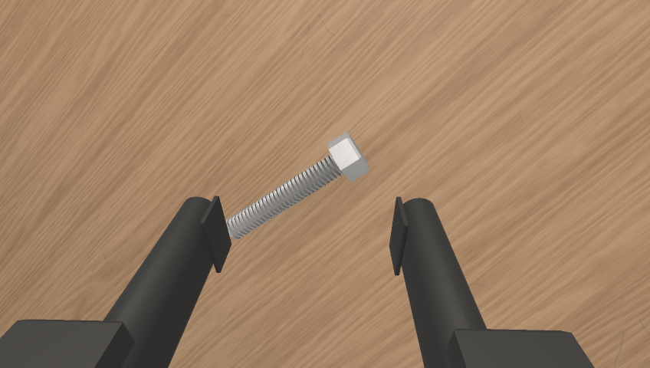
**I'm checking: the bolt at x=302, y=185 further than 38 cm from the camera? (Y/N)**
N

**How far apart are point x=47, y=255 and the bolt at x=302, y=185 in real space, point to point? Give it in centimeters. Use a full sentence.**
The 3D distance between point x=47, y=255 and the bolt at x=302, y=185 comes to 25.6 cm.

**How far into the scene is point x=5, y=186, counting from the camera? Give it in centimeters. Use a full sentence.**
From the lens, point x=5, y=186 is about 28.8 cm away.

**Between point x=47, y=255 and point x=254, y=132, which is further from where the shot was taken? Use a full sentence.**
From the camera's viewpoint, the farther of point x=254, y=132 and point x=47, y=255 is point x=47, y=255.

